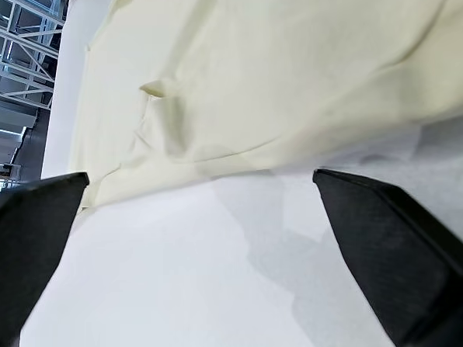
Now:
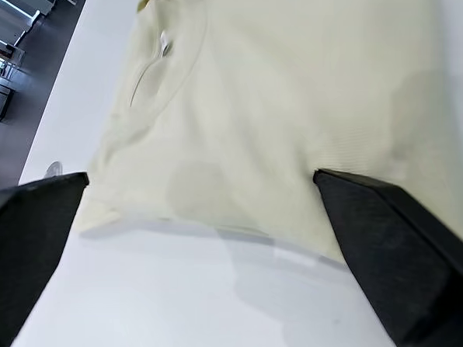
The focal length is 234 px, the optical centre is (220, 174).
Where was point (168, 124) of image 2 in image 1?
hidden
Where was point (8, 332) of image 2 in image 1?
on the gripper
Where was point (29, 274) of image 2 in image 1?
on the gripper
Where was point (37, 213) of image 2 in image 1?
on the gripper
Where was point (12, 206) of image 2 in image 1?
on the gripper
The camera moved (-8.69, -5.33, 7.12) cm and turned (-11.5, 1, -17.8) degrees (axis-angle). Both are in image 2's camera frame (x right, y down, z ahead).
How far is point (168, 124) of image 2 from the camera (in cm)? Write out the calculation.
Match in image 1: hidden, so can't triangulate
Estimated depth ≈ 17.1 cm
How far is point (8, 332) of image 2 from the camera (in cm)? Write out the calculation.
Match in image 1: it moves with the camera, so can't triangulate
Estimated depth ≈ 5.8 cm
